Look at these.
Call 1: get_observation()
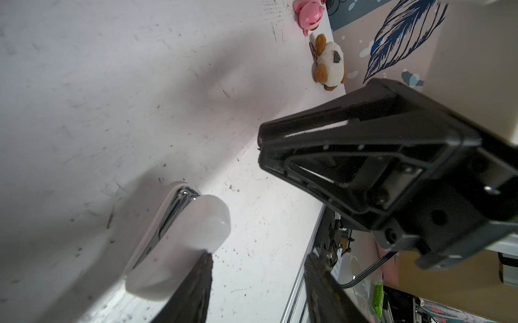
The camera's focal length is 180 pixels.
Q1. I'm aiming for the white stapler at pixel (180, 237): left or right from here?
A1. Left.

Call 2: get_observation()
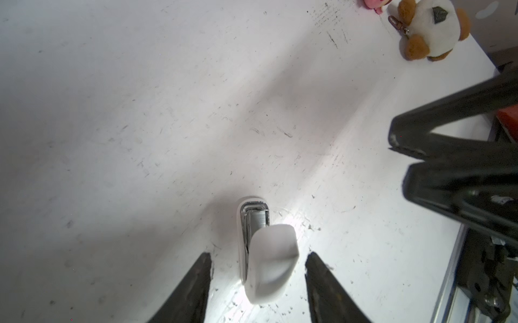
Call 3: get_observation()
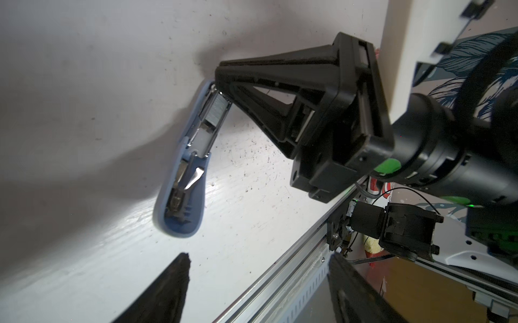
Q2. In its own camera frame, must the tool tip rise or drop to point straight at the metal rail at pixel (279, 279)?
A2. Down.

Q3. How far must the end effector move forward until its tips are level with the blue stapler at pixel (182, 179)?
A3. Approximately 1.7 inches.

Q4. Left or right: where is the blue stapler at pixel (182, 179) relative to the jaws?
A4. Left.

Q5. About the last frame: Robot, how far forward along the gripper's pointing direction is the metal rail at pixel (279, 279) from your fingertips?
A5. Approximately 3.9 inches.

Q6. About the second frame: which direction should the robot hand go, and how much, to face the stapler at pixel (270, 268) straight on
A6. Right by 0.3 inches; down by 0.2 inches.

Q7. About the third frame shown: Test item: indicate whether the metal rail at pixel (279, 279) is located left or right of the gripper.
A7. Right.

